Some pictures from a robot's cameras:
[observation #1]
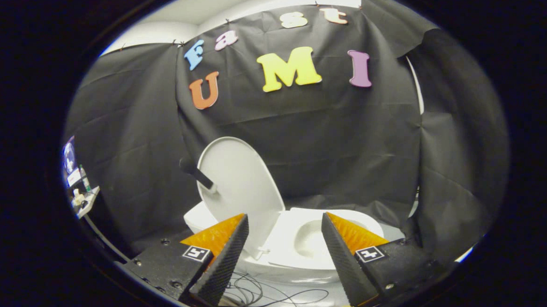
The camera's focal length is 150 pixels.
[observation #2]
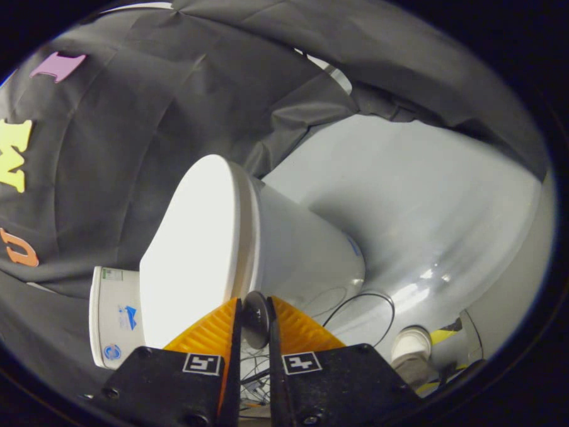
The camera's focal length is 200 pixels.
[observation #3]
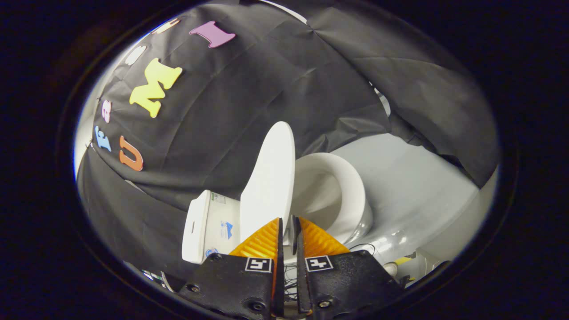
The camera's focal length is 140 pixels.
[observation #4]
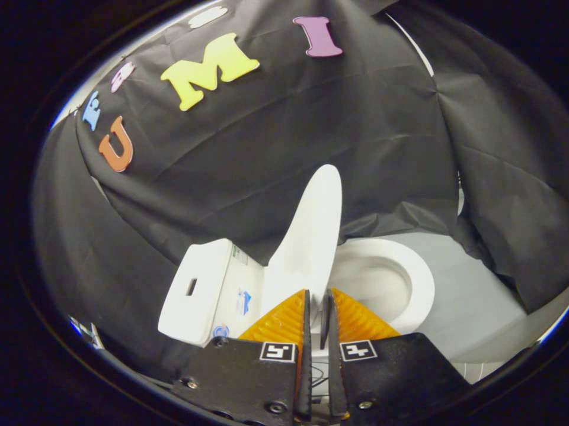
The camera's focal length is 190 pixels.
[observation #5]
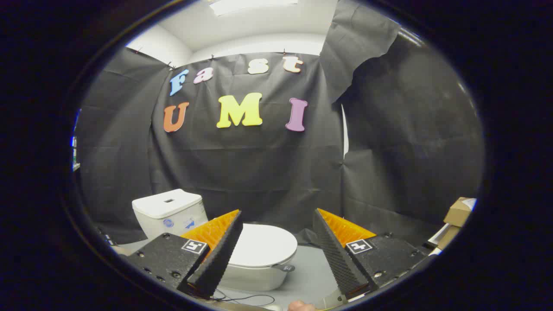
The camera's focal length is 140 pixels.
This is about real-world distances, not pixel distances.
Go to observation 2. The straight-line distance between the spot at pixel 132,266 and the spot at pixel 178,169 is 774 mm.
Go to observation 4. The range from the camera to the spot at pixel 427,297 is 289 mm.
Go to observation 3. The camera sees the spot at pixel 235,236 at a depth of 439 mm.
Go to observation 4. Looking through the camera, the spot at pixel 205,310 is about 346 mm away.
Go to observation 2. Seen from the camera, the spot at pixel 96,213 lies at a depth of 634 mm.
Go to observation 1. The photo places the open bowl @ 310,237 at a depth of 497 mm.
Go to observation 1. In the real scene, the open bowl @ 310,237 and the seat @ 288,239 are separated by 98 mm, point to point.
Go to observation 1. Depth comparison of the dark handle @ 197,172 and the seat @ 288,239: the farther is the seat.
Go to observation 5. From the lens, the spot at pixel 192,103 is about 1010 mm away.
